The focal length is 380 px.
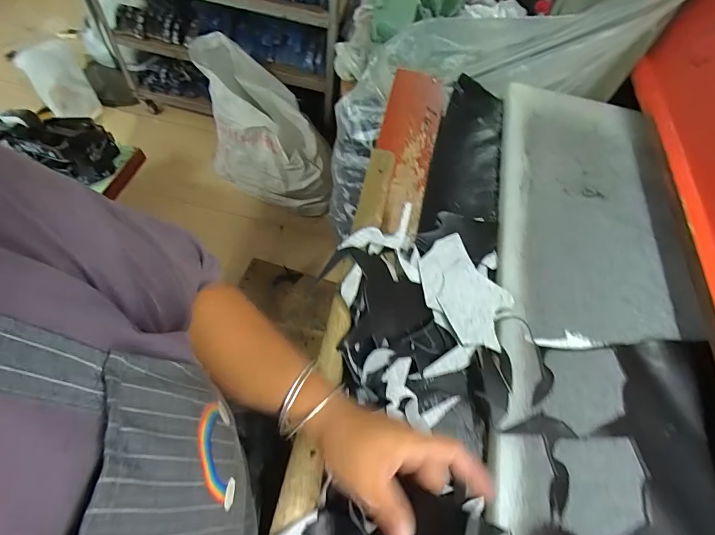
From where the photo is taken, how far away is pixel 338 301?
490 mm

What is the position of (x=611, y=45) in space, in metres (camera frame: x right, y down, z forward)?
(0.497, -0.434, 0.739)

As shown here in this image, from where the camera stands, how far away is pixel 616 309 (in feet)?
1.789

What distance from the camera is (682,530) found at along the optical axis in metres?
0.407

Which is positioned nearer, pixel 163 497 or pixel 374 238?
pixel 163 497

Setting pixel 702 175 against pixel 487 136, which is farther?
pixel 487 136

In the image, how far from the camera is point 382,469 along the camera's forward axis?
0.999 ft

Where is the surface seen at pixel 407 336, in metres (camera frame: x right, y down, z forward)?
(0.066, 0.092, 0.503)

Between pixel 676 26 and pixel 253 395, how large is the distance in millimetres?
968

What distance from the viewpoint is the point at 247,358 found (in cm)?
34.0

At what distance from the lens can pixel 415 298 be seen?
530 mm

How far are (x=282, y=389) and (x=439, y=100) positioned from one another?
2.357 feet

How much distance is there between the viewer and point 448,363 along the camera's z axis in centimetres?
50.2

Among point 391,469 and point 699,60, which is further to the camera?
point 699,60

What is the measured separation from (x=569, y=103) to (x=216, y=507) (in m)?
0.905

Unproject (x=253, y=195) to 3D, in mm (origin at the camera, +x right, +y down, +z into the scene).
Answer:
(-478, -334, 1743)

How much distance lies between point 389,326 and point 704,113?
0.611 meters

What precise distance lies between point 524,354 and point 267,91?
4.876 ft

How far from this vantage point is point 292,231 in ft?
5.956

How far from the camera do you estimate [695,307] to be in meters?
0.529

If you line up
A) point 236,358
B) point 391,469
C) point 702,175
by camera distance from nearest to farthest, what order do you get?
1. point 391,469
2. point 236,358
3. point 702,175

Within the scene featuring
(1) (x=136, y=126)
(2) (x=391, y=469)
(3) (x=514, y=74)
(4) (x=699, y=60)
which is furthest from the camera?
(1) (x=136, y=126)

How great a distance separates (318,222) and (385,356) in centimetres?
140.2
